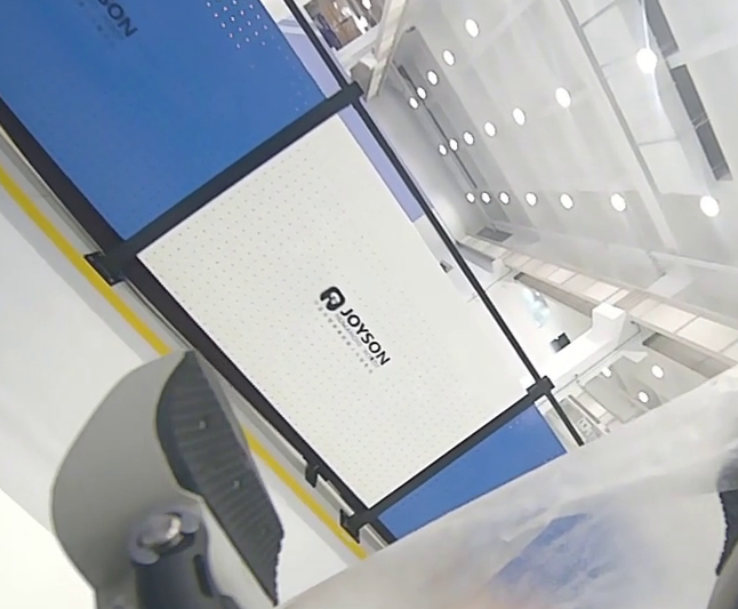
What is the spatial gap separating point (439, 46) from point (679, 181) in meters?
6.901

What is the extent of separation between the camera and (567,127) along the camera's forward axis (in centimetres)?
1200.4

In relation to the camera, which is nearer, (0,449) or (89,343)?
(0,449)

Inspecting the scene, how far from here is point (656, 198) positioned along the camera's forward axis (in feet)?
34.547

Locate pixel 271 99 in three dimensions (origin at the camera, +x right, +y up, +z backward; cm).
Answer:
(-34.5, 73.9, -216.7)

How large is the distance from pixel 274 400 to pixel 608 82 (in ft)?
32.837

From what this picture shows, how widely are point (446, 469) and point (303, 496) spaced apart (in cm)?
65.6

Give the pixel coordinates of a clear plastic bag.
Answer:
[538,586]

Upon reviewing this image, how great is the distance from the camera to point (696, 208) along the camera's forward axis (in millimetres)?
9791

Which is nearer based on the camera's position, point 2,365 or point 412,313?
point 2,365

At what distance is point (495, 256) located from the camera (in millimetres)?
13260

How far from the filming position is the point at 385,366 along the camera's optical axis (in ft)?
7.882

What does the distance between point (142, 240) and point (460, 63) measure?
13035 mm

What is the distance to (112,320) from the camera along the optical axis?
81.61 inches

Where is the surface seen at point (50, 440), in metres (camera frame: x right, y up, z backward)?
(-0.769, -0.333, -1.447)

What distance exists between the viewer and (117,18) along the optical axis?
210.4 cm

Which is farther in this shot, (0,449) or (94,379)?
(94,379)

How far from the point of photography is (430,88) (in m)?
13.830
